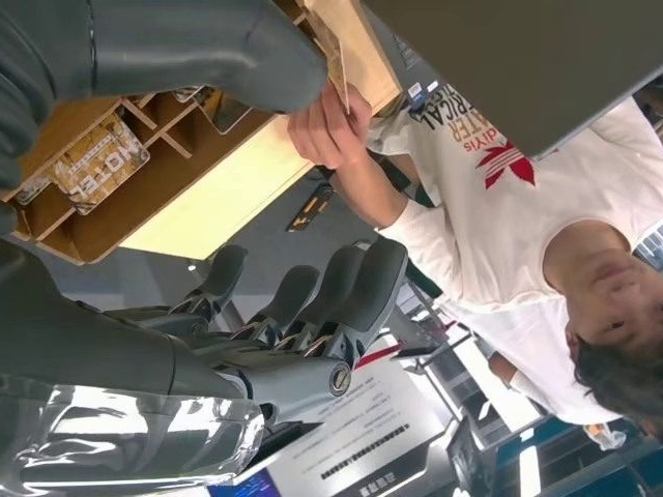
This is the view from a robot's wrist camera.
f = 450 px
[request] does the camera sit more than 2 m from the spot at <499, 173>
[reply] No.
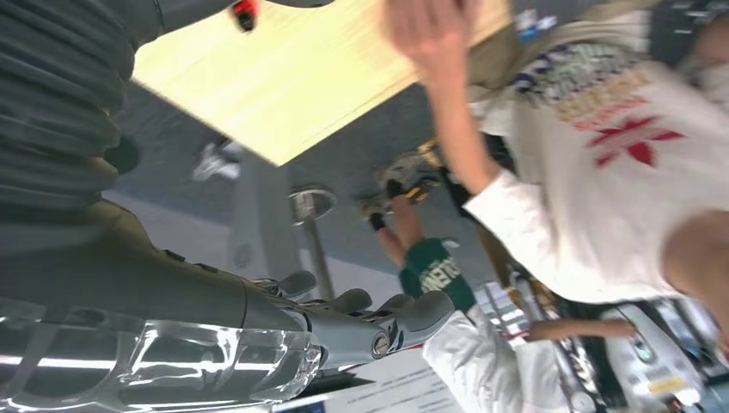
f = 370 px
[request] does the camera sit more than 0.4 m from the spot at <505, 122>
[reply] Yes.
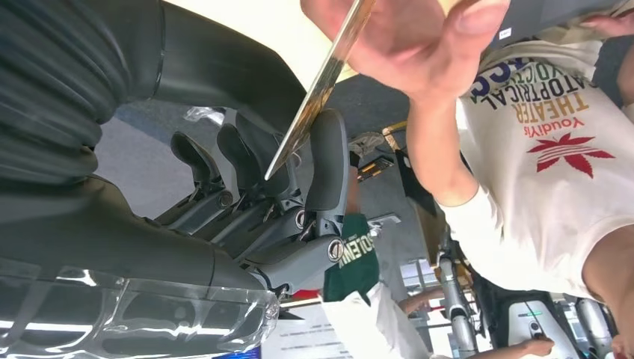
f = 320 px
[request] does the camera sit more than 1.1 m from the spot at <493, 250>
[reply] No.
